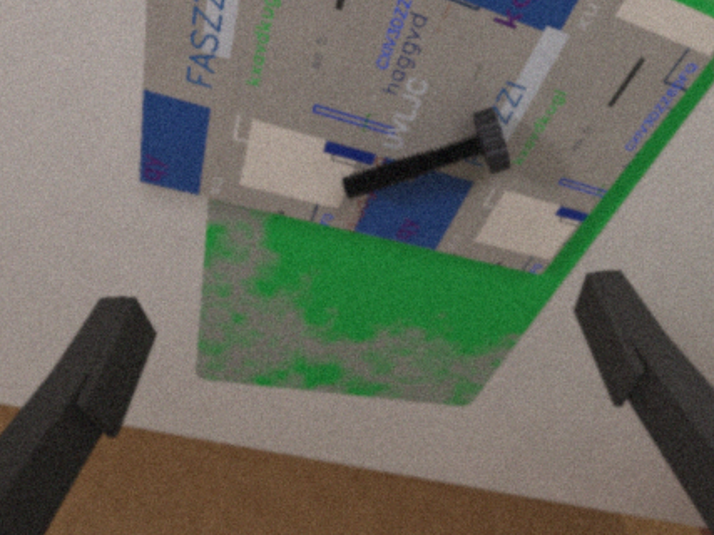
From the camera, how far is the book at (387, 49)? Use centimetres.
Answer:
18.9cm
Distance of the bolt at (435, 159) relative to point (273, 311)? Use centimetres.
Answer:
16.8cm
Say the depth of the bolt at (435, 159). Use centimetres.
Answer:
20.6cm
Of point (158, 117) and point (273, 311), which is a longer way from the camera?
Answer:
Point (273, 311)
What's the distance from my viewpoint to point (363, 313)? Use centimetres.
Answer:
32.8cm
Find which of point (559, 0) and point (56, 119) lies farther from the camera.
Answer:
Point (56, 119)
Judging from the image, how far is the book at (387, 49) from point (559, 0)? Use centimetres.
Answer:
7.1cm
